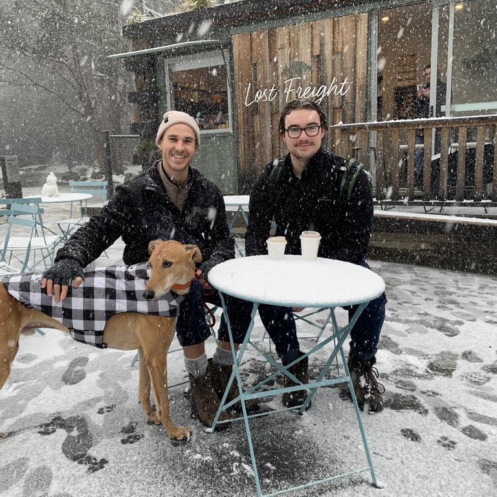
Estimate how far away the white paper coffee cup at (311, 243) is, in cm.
217.0
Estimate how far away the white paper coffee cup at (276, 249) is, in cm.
220.9
